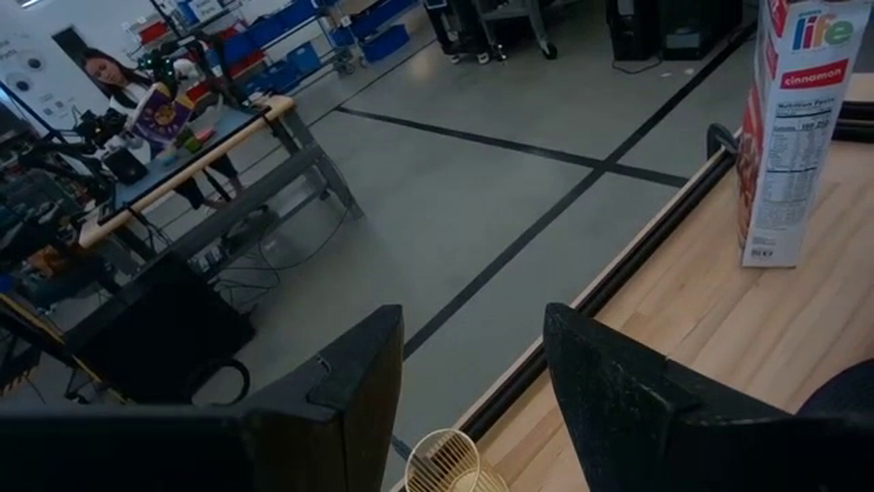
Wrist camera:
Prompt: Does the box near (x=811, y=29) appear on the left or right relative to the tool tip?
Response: Should be right.

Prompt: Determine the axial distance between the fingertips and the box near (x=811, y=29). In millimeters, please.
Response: Something like 309 mm.

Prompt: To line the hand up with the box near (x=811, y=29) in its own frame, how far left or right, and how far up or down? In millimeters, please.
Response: It's 298 mm right and 104 mm up in the gripper's frame.

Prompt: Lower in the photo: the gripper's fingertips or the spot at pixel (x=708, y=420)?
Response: In the photo, the spot at pixel (x=708, y=420) appears lower than the gripper's fingertips.

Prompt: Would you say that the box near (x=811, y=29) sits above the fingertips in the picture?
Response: Yes.

